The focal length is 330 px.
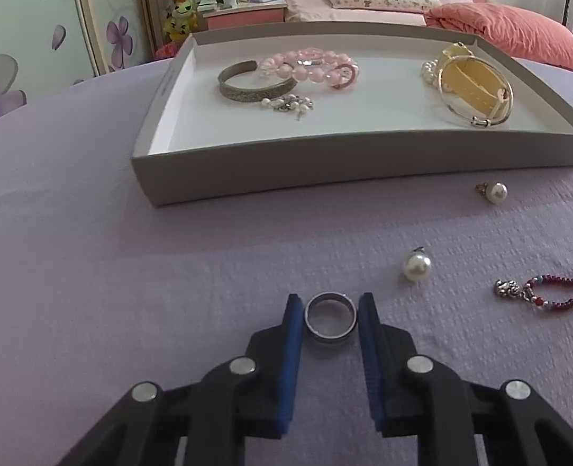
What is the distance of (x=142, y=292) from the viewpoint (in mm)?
141

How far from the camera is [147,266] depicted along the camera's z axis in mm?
149

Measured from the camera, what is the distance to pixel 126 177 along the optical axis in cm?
19.1

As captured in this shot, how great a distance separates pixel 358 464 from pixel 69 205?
0.21 meters

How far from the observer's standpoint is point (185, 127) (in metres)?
0.22

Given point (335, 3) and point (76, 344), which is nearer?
point (76, 344)

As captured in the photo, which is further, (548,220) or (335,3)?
(335,3)

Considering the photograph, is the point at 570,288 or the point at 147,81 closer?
the point at 570,288

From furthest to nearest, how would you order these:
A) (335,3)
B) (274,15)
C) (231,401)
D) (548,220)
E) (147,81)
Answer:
(274,15) > (335,3) > (147,81) > (548,220) > (231,401)

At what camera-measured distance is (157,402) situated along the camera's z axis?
68 millimetres

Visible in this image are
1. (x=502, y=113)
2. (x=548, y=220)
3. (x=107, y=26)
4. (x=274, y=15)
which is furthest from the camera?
(x=274, y=15)

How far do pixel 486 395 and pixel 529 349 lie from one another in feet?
0.24

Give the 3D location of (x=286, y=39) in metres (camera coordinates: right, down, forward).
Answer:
(-0.006, -0.194, 0.286)

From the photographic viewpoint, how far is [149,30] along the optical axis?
167.0 cm

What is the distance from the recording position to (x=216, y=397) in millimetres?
69

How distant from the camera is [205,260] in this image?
0.15 meters

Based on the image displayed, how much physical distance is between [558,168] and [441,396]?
0.23 m

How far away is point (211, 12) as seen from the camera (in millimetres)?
1467

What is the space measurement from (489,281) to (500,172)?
90 millimetres

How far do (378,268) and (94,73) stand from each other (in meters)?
1.49

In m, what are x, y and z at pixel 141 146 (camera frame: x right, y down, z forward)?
(-0.079, -0.045, 0.157)

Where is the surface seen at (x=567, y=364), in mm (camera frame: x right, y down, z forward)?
(127, 64, 99)

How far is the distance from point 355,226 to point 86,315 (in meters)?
0.14
